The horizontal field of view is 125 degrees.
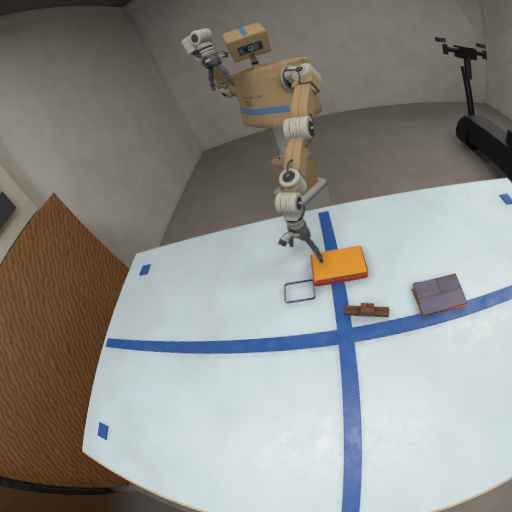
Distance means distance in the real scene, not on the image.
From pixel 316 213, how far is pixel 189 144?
12.589 ft

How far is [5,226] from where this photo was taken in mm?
962

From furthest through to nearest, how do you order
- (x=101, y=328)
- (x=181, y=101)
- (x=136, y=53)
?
(x=181, y=101) > (x=136, y=53) > (x=101, y=328)

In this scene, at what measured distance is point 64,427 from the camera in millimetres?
865

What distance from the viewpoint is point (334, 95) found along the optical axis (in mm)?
3420

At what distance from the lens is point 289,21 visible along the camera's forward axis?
241.4 centimetres

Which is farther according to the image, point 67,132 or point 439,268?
point 67,132

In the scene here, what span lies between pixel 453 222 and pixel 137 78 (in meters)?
4.15

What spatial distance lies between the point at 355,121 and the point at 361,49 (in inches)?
56.72

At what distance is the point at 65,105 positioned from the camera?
1.47m

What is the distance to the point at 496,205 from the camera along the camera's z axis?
0.67 m

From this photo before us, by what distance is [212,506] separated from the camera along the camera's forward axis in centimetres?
42.2

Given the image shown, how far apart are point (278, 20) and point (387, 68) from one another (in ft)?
6.83

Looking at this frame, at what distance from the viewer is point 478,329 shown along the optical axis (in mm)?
480

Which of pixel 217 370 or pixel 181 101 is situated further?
pixel 181 101

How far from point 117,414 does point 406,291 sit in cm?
123.9

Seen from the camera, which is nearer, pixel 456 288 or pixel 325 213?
pixel 456 288

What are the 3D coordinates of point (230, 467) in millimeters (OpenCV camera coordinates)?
(-78, 646, 509)

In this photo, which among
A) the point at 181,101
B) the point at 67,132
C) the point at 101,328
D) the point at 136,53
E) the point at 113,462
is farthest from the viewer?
the point at 181,101

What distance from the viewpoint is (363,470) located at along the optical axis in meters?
0.39

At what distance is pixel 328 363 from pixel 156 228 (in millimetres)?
2751

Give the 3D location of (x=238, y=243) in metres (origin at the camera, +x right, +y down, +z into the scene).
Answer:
(-0.082, -0.059, 1.102)

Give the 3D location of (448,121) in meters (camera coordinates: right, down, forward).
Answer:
(3.181, -2.222, 2.491)
